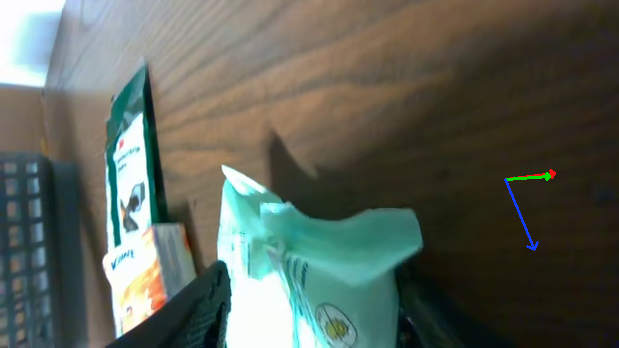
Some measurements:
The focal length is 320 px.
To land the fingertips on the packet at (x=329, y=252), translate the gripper 7 mm to the right, 11 mm up and 3 mm forward.
